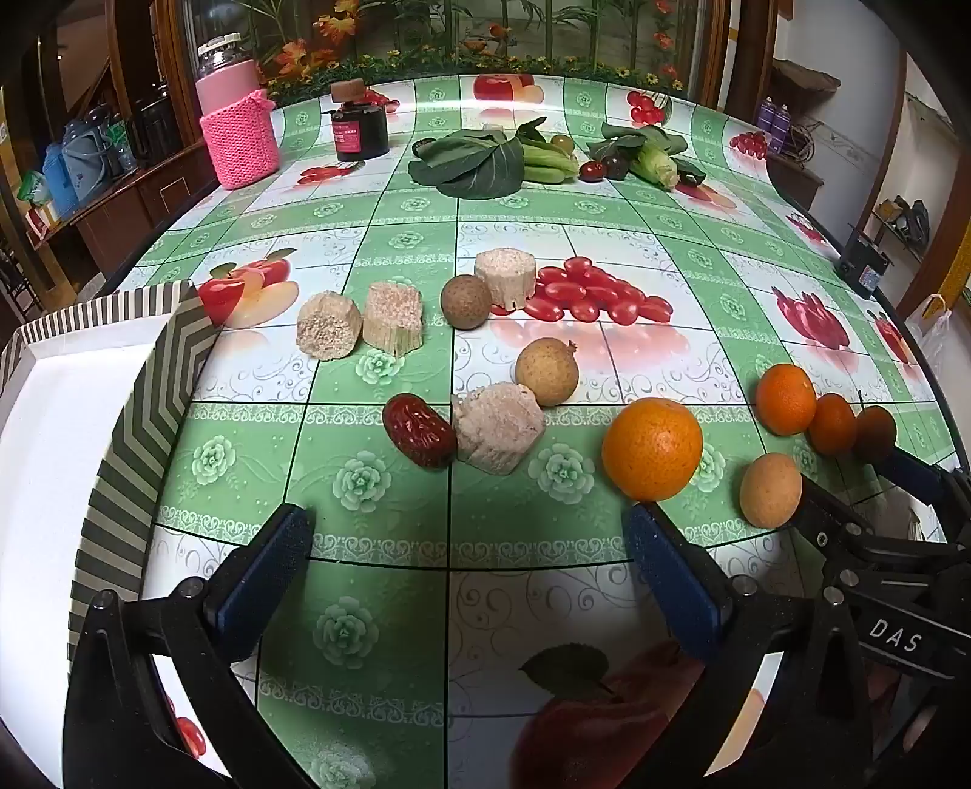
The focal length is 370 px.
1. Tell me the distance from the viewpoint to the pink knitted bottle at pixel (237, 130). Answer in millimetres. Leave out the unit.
255
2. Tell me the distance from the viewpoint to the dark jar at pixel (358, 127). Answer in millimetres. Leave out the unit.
287
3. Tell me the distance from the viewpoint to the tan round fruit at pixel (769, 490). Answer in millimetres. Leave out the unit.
96
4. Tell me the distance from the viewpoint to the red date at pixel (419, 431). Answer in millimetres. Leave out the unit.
116
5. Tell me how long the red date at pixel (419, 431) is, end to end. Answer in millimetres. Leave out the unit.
29
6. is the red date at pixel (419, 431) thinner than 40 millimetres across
yes
